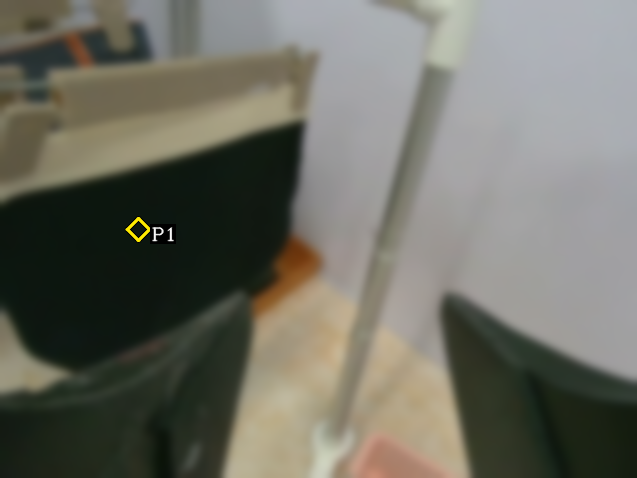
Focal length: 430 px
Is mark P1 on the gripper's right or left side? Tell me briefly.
Hmm, left.
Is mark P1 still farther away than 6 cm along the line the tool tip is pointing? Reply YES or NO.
YES.
